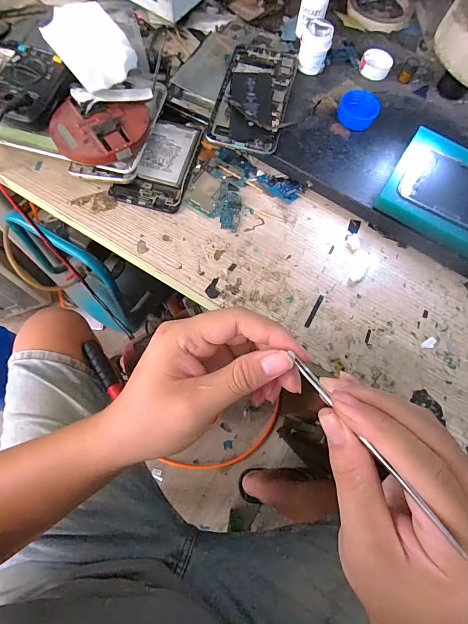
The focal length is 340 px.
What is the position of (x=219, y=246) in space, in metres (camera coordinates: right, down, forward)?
(-0.015, -0.066, 0.337)

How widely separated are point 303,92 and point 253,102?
6.5 centimetres

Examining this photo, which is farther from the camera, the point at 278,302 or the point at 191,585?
the point at 191,585

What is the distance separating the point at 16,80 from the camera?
1.104 feet

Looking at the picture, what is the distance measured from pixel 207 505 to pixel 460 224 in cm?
90.3

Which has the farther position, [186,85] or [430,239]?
[186,85]

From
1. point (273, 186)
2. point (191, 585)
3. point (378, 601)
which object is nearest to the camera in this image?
point (378, 601)

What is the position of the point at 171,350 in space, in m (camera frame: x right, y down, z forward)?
(-0.040, 0.025, 0.216)

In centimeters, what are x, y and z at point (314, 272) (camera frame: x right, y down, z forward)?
(7.9, -3.9, 33.3)

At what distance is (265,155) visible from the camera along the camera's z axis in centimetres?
34.6

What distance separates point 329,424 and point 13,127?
1.282 feet

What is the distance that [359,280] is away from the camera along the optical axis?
0.33 m

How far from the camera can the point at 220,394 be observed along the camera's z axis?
0.688 ft

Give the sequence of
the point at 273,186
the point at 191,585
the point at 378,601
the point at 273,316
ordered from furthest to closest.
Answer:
the point at 191,585
the point at 273,186
the point at 273,316
the point at 378,601

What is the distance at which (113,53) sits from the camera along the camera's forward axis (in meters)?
0.33

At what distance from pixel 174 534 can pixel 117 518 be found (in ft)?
0.27

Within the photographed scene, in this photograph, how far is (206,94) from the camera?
14.96 inches

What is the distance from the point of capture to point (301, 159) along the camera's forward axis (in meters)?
0.35

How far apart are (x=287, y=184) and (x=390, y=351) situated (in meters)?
0.20

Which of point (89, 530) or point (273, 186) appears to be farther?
point (89, 530)

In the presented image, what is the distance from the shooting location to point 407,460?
154 mm

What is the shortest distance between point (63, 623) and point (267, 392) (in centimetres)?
23.5

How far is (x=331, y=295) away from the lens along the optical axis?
1.070 feet
